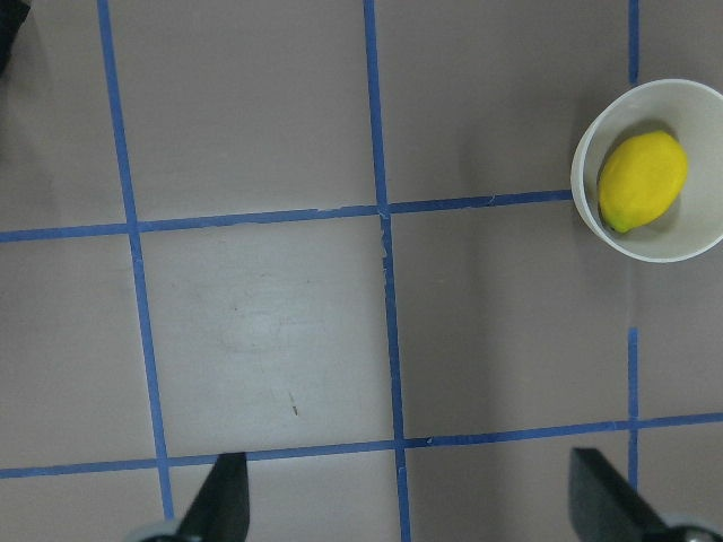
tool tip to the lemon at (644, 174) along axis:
12 in
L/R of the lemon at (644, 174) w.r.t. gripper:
right
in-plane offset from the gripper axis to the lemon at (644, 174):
right by 9 in, up by 4 in
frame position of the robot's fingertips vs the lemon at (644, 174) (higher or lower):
lower
